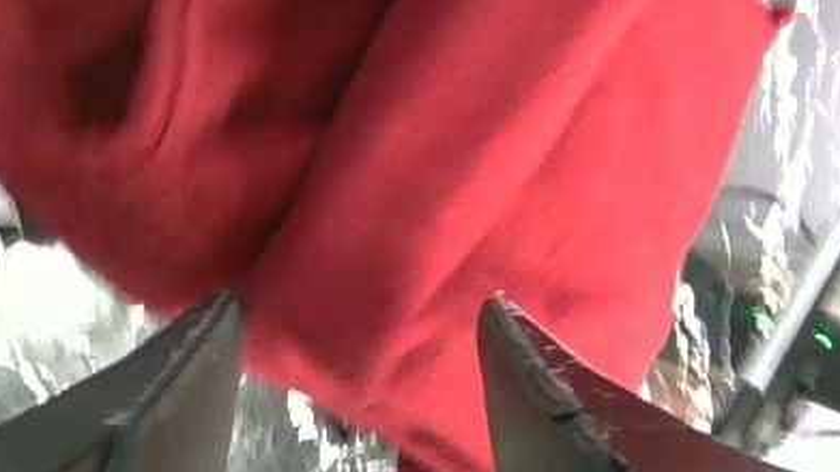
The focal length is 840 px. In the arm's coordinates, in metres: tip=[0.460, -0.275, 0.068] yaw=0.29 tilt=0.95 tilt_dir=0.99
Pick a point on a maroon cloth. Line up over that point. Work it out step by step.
Maroon cloth: pixel (499, 9)
Going straight down, the gripper lands at: (276, 282)
Error right in the image ~ 0.049 m
Error up in the image ~ 0.050 m
Image right, in the arm's axes = (cos(yaw), sin(yaw)) = (cos(0.29), sin(0.29)) = (0.958, 0.286)
Image up, in the arm's axes = (-sin(yaw), cos(yaw)) = (-0.286, 0.958)
Move = error right * image right + error up * image up = 0.049 * (0.958, 0.286) + 0.050 * (-0.286, 0.958) = (0.033, 0.062) m
New position = tip + move = (0.460, -0.275) + (0.033, 0.062) = (0.493, -0.213) m
Distance to move = sqrt(0.033**2 + 0.062**2) = 0.070 m
Lined up before moving (within 0.02 m)? 0.070 >= 0.02, so no
